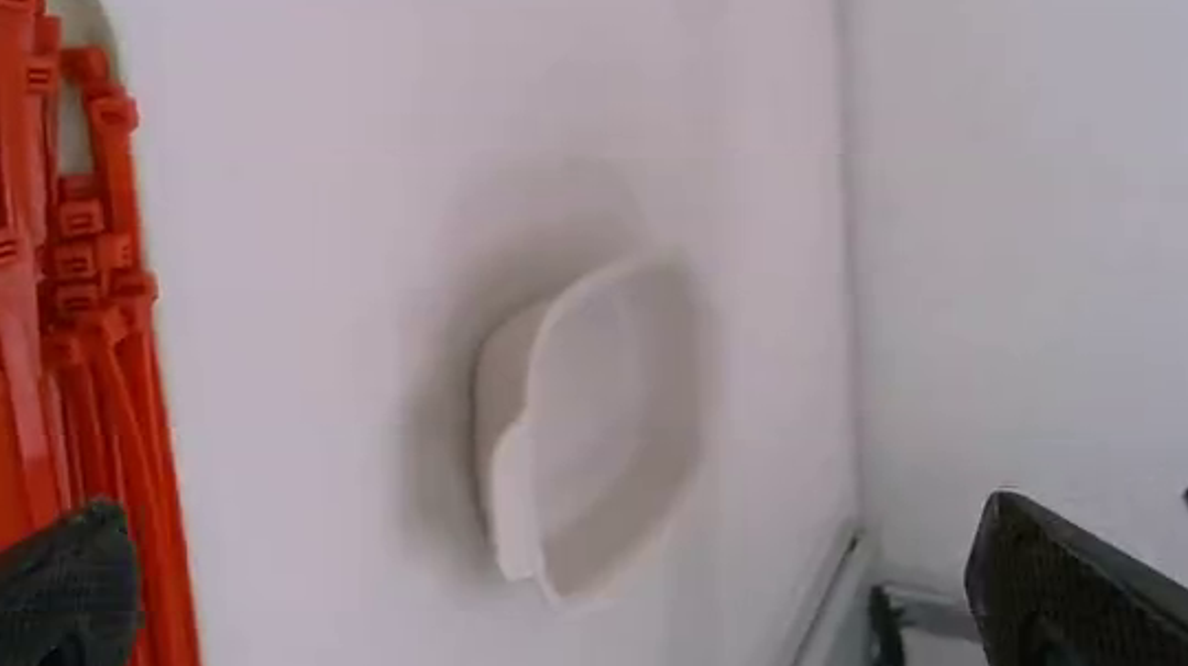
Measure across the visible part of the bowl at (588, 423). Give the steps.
True size ≈ 14.0 cm
Edges: (587, 273), (587, 594)
Apparent size = 594 - 273 = 321 px
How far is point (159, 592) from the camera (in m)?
0.219
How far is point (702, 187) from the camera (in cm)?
59.7
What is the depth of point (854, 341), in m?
1.005
